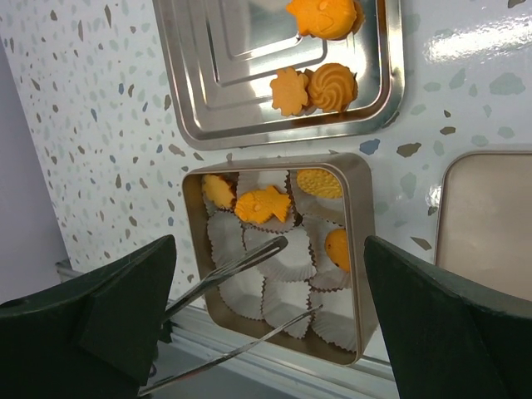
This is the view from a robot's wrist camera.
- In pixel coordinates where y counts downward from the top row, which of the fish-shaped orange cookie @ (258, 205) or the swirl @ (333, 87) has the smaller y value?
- The swirl
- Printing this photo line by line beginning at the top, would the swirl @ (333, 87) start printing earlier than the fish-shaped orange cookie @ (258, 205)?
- Yes
